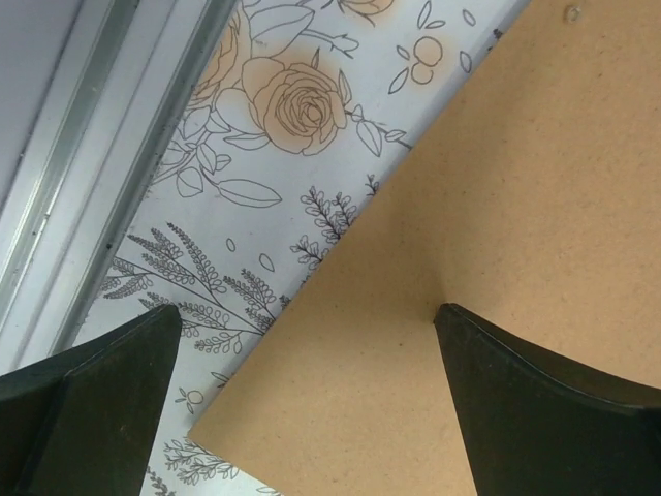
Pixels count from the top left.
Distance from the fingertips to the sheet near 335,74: 0.07 m.
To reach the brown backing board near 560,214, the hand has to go right.
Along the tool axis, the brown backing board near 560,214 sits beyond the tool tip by 0.02 m.
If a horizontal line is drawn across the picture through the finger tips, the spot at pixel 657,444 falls below it.
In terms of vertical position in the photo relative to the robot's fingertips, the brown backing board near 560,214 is further up.
